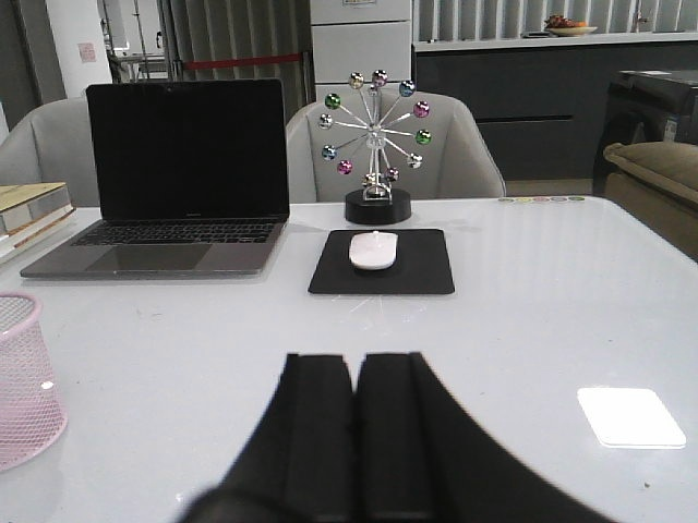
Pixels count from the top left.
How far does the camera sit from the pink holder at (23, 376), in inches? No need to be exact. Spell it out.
Fourteen inches.
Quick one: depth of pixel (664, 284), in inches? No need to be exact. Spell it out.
Twenty-three inches.
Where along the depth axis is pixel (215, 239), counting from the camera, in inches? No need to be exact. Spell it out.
Twenty-nine inches.
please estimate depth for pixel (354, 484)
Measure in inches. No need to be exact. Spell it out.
Three inches.
